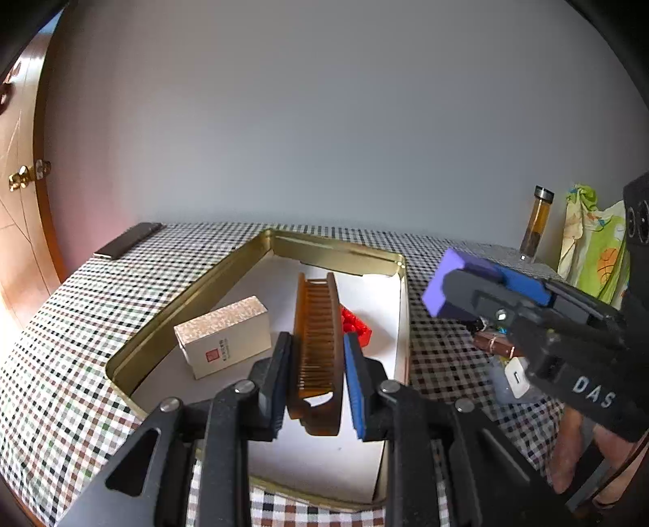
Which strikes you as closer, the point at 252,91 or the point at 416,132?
the point at 252,91

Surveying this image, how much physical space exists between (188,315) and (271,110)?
0.404 meters

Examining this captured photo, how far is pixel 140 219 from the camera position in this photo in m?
0.484

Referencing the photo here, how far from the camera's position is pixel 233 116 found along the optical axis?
39.5cm

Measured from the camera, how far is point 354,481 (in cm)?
11.6

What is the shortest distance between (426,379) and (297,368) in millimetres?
156

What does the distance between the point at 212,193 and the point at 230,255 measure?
28.8 cm

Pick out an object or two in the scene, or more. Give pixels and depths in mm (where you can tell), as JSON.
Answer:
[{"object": "amber comb", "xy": [316, 336], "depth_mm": 120}, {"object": "beige box", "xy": [223, 336], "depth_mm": 173}, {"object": "table", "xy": [61, 365]}]

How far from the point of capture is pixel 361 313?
0.883 ft

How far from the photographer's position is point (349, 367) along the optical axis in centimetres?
9.5

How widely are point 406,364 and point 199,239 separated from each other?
1.298 ft

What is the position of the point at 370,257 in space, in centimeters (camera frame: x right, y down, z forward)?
(6.9, -2.5, 31.5)

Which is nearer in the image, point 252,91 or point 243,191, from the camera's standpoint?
point 252,91

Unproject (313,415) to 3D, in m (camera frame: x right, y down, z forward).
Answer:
(-0.002, 0.058, 0.091)

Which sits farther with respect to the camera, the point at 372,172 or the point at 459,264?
the point at 372,172

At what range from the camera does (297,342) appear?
11.3 centimetres

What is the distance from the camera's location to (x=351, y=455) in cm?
13.4

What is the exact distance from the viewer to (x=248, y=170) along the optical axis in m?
0.456
